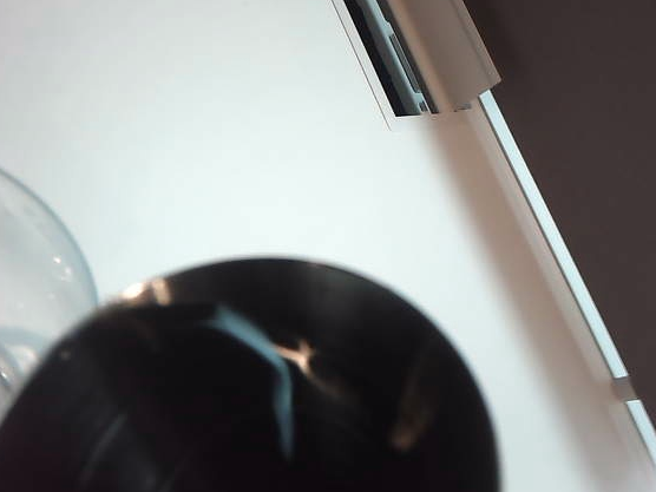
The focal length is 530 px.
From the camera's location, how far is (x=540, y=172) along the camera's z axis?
1.677ft

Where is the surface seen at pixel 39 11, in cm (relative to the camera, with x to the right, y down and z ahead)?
(-17.1, -14.0, 32.9)

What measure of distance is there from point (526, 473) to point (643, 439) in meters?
0.18

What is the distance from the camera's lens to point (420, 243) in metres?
0.44

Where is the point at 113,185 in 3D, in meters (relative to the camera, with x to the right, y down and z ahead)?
(-0.122, -0.034, 0.314)

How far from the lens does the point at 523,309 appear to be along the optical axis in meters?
0.48

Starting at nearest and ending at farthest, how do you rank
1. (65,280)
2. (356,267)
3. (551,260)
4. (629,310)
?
(65,280) → (356,267) → (629,310) → (551,260)

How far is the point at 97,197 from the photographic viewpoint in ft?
1.00

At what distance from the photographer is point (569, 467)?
0.44 meters

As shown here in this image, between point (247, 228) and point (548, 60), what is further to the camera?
point (548, 60)

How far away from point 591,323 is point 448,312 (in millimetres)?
198

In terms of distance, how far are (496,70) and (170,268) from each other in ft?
1.17

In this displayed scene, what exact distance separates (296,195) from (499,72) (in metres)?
0.27

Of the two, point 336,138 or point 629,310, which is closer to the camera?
point 336,138

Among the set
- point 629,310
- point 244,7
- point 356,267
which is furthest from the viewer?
point 629,310

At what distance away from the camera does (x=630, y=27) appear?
41.4cm

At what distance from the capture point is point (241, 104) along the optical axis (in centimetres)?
38.7

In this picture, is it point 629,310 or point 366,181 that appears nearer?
point 366,181

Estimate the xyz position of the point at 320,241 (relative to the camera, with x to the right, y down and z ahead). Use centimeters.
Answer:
(-0.5, -0.3, 38.0)

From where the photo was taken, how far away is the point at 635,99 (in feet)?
1.39

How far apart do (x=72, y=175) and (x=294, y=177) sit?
145mm

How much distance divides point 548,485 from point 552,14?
0.39 metres

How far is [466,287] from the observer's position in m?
0.45
